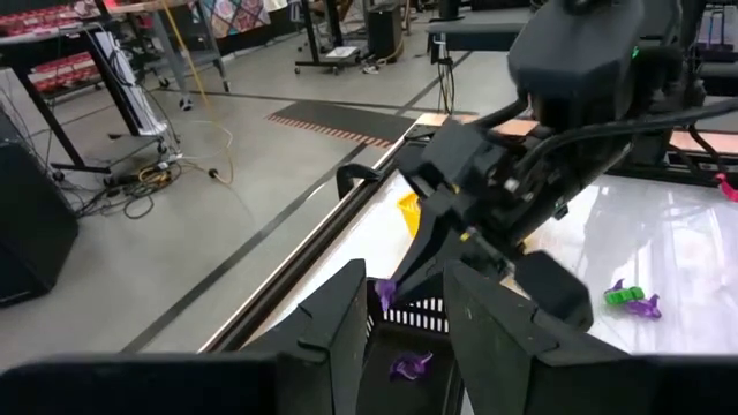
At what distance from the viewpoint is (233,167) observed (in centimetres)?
268.0

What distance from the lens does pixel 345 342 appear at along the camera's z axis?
0.218 ft

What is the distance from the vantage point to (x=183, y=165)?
282.8cm

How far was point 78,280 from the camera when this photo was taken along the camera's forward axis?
1874 mm

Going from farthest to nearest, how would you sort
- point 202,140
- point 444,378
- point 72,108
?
point 72,108 > point 202,140 > point 444,378

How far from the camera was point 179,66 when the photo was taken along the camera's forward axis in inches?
152.75

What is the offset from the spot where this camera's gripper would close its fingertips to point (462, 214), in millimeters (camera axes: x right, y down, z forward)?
(52, -16, 146)

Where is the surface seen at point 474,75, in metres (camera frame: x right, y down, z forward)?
(0.961, -1.276, 3.505)

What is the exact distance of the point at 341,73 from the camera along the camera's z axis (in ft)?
13.71

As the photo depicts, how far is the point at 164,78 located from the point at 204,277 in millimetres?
3457

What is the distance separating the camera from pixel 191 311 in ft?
5.25

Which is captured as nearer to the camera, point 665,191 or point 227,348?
point 227,348

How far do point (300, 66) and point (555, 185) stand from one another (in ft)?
15.77

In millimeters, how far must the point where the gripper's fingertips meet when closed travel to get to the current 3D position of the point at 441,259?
155

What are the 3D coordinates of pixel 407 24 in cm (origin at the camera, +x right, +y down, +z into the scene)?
(45.9, -242.6, 484.2)

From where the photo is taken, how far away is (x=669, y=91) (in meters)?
0.24

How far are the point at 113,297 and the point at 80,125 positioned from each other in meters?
2.76

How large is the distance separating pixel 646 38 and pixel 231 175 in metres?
2.61

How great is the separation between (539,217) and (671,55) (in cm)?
12.9

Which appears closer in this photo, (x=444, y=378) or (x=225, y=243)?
(x=444, y=378)

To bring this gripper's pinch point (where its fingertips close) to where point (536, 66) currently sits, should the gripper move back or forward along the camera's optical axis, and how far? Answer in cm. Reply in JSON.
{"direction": "forward", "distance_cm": 9.0}

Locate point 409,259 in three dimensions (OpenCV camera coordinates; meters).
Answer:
(0.028, 0.036, 0.277)

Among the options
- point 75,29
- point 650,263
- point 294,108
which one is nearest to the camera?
point 650,263

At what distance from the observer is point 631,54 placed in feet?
0.62

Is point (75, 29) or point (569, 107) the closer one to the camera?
point (569, 107)

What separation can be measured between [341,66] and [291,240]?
3040 mm

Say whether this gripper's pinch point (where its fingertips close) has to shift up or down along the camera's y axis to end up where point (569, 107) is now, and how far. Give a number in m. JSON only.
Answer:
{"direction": "up", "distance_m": 0.077}
